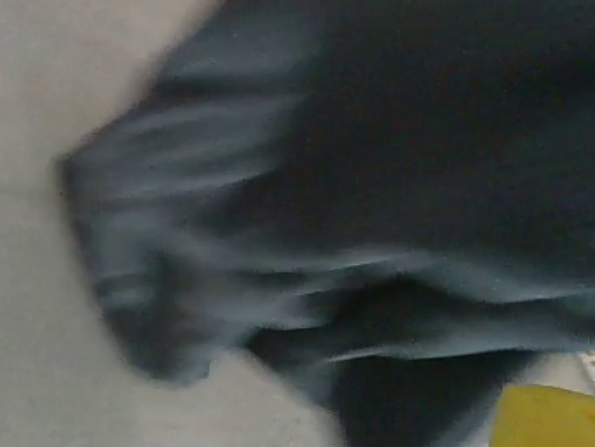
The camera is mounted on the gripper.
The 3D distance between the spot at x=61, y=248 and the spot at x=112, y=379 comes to 8.2 cm.
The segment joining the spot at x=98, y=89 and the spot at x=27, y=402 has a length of 20.7 cm.
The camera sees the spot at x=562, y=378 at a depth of 68.2 cm.
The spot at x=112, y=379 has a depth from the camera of 39.7 cm.
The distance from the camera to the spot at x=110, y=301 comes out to 38.9 cm.
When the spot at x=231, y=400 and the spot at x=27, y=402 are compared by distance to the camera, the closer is the spot at x=27, y=402.
